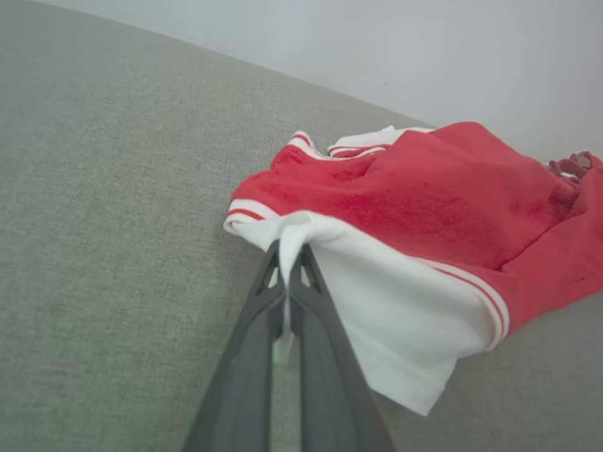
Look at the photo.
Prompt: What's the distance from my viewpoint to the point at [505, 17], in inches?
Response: The point at [505, 17] has a depth from the camera of 21.4 in.

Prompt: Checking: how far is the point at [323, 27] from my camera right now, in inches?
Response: In camera coordinates, the point at [323, 27] has a depth of 20.9 in.

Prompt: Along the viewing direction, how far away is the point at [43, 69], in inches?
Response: Relative to the camera, the point at [43, 69] sits at a depth of 8.3 in.

